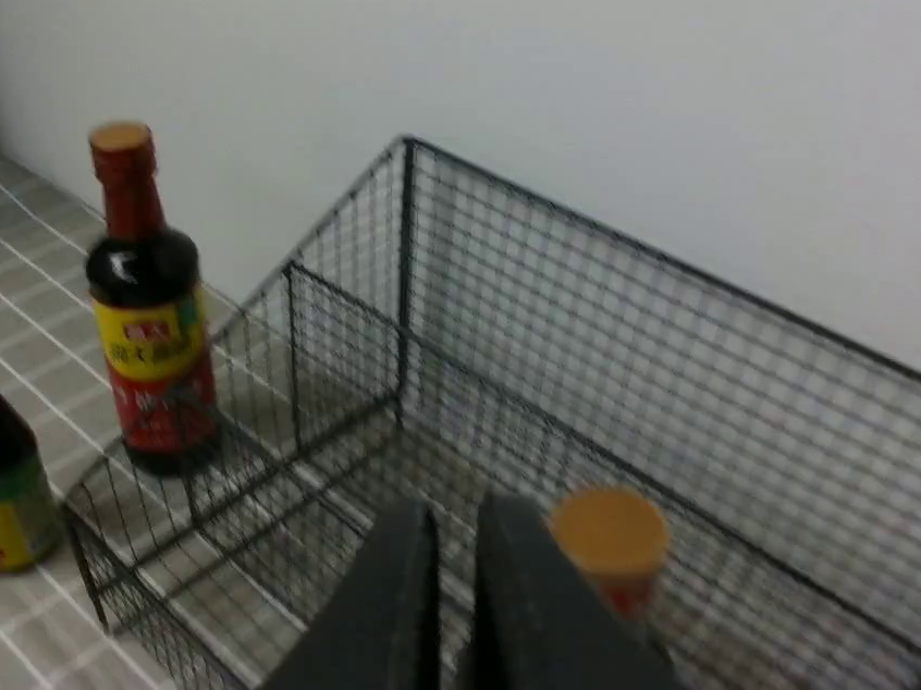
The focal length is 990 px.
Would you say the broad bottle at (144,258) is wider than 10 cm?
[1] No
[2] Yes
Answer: 1
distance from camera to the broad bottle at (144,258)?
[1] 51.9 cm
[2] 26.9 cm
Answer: 1
